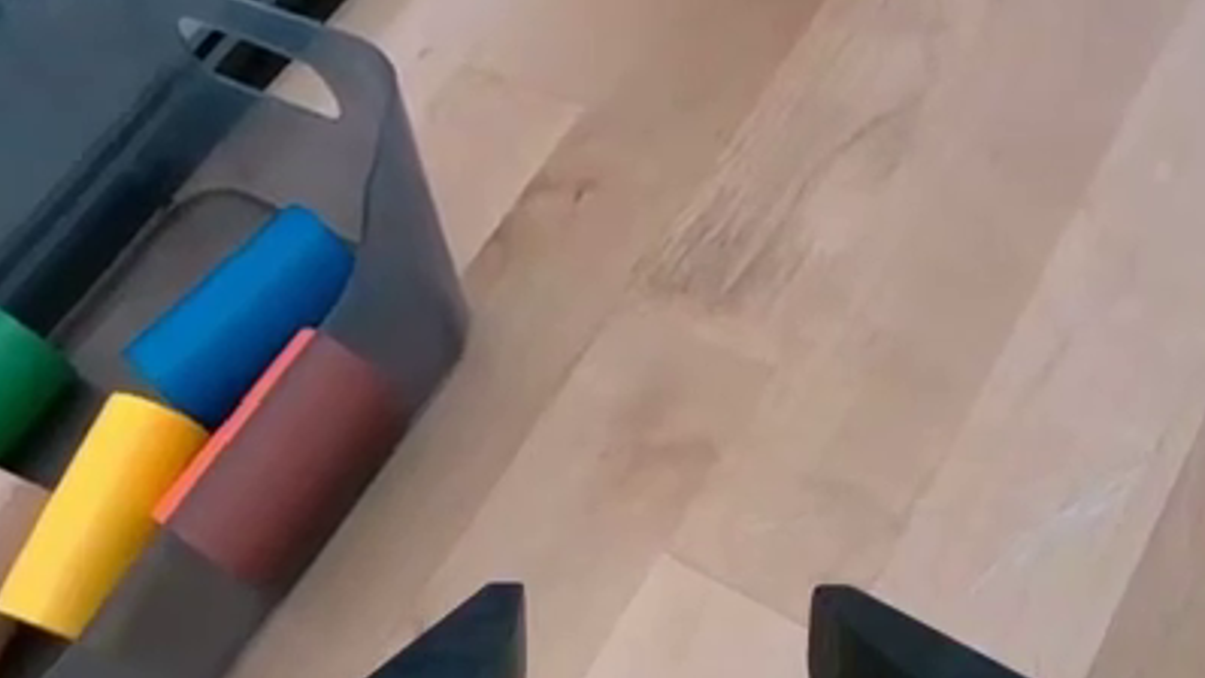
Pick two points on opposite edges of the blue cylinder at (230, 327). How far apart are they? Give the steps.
True size ~ 6.1 cm
Edges: (161, 397), (328, 230)
Apparent size = sqrt((328 - 161)**2 + (397 - 230)**2) = 236 px
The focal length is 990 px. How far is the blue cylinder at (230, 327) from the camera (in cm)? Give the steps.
Distance = focal length * true size / apparent size = 990 * 6.1 / 236 = 25.6 cm
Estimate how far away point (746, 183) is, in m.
0.279
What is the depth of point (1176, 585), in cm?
20.9
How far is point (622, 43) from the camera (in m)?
0.312
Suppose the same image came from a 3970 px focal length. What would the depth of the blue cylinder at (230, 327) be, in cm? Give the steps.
Distance = focal length * true size / apparent size = 3970 * 6.1 / 236 = 102.6 cm
